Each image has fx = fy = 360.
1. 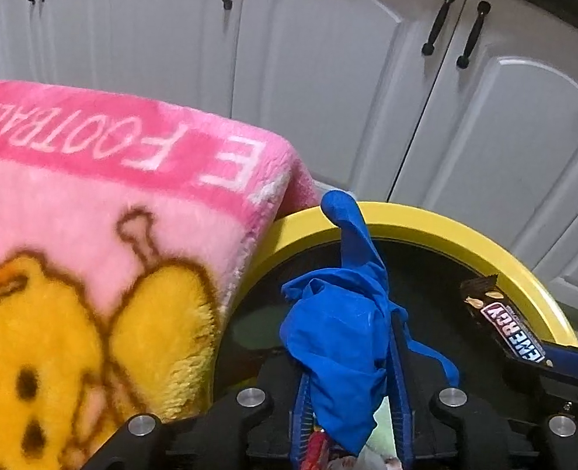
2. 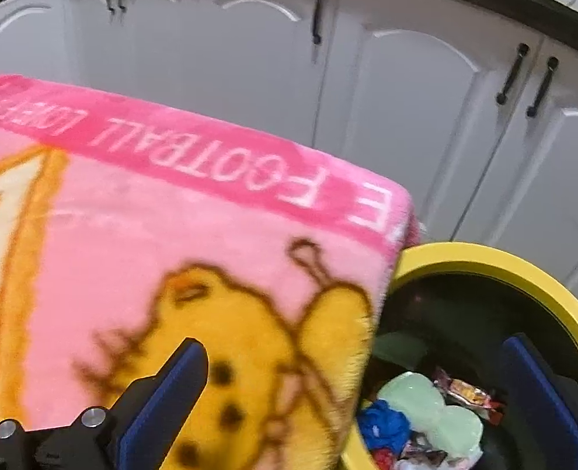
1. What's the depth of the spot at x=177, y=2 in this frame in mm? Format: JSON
{"result_mm": 796}
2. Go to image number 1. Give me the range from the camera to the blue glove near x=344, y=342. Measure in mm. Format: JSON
{"result_mm": 88}
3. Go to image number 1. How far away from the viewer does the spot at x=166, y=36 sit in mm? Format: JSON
{"result_mm": 696}
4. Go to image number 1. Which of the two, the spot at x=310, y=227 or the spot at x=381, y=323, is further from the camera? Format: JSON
{"result": "spot at x=310, y=227"}
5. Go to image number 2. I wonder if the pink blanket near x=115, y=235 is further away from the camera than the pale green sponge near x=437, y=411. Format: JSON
{"result": false}
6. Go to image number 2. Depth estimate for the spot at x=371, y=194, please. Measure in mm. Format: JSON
{"result_mm": 276}
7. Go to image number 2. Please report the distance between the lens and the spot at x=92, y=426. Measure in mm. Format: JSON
{"result_mm": 68}
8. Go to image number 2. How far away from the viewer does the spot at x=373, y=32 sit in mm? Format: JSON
{"result_mm": 607}
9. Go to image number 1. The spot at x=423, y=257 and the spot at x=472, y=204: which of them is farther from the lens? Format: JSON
{"result": "spot at x=472, y=204"}
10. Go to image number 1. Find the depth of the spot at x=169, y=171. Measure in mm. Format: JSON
{"result_mm": 199}
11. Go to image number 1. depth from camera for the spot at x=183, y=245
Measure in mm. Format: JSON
{"result_mm": 165}
